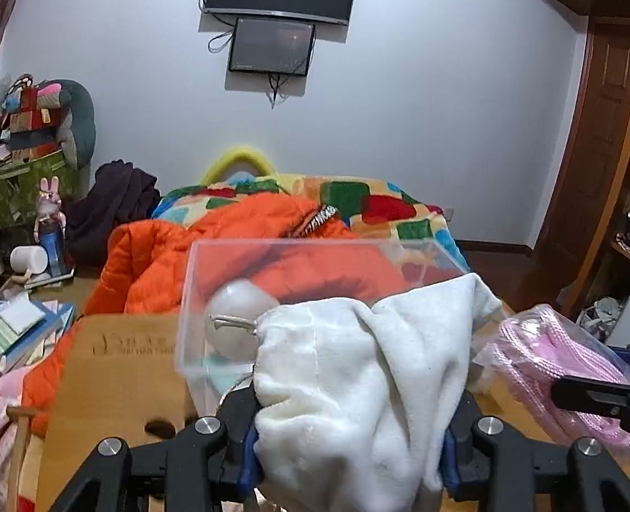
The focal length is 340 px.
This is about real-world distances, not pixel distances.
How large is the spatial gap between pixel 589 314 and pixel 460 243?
1.099 meters

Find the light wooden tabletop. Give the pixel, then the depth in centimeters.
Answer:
[115, 375], 24.6 centimeters

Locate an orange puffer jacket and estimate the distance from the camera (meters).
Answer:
[164,258], 0.443 meters

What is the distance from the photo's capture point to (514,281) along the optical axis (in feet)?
6.380

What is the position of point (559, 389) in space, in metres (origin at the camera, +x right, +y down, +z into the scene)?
(0.121, 0.067, 0.130)

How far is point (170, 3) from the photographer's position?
1.291 m

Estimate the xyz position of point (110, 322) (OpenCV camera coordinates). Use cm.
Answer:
(-20.8, 6.4, 29.8)

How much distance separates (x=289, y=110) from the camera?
1690 millimetres

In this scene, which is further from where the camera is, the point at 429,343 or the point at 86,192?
the point at 86,192

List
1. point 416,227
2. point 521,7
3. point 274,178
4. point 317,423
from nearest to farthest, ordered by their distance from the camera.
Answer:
point 317,423 < point 416,227 < point 274,178 < point 521,7

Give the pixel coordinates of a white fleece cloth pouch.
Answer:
(366, 398)

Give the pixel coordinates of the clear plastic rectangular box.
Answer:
(216,275)

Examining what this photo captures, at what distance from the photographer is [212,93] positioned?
1571 mm

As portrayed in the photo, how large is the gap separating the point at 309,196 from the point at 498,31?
1722 mm

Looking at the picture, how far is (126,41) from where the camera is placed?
1329 millimetres

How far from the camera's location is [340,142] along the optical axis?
1.817 metres

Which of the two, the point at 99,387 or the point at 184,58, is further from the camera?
the point at 184,58

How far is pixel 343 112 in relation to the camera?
5.698 ft

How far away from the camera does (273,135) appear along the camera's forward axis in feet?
5.704

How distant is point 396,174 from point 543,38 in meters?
1.487

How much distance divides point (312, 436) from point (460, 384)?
0.137 ft
